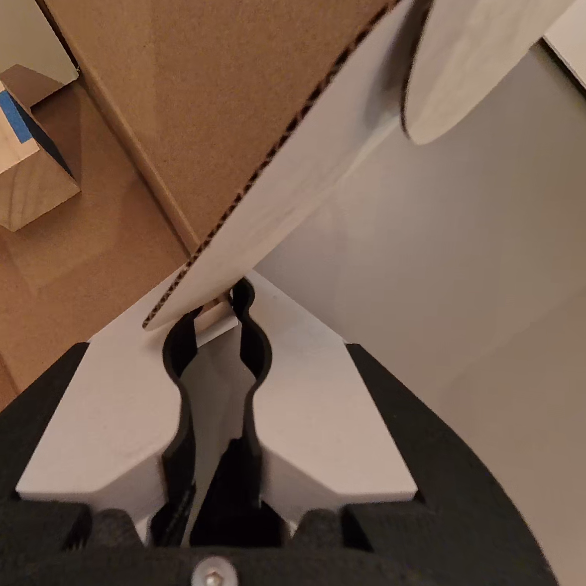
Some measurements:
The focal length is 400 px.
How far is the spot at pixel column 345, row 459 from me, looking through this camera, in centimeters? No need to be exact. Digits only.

7

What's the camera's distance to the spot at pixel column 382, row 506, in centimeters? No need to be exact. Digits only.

6

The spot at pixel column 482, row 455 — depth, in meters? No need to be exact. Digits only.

0.18

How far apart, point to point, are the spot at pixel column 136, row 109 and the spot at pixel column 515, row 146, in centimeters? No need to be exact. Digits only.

17

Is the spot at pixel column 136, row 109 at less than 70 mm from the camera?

no

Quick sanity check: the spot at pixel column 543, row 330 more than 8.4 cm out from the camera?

yes

